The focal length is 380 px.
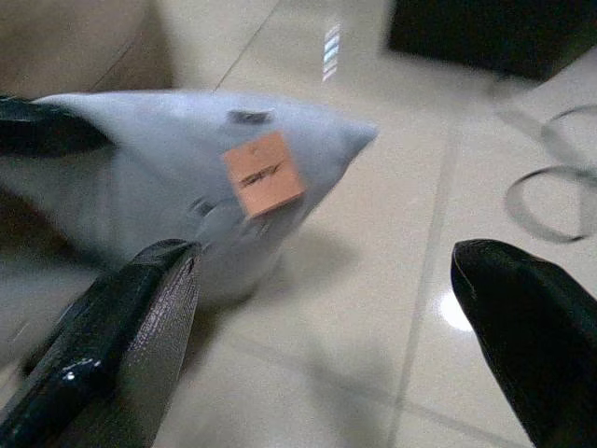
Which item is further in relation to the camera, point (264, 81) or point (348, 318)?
point (264, 81)

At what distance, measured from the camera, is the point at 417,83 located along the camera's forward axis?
0.839 metres

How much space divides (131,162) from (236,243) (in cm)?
10.6

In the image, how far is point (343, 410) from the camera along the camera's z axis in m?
0.524

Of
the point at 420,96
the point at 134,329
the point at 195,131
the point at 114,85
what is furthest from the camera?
the point at 420,96

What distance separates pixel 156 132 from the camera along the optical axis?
0.853 ft

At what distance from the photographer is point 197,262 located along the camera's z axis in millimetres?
105

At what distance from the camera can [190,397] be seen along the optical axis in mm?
538

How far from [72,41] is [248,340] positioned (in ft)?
1.428

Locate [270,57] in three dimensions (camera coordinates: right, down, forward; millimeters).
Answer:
(-64, -390, 901)

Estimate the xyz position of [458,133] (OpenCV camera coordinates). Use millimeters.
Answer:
(324, -176, 765)

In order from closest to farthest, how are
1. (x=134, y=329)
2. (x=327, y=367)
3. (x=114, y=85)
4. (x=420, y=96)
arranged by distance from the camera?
(x=134, y=329), (x=114, y=85), (x=327, y=367), (x=420, y=96)

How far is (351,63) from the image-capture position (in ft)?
2.883

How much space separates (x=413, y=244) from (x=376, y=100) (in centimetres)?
34.8

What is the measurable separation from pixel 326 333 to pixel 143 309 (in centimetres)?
53.7

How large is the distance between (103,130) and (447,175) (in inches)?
24.30

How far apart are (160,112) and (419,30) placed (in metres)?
0.798

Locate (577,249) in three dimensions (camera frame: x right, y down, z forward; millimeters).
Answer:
(457, 46, 618)

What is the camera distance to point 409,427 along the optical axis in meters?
0.511

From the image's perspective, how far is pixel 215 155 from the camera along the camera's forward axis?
0.273m

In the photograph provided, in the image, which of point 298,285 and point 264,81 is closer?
point 298,285

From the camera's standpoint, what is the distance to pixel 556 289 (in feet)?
0.222

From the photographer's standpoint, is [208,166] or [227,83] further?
[227,83]
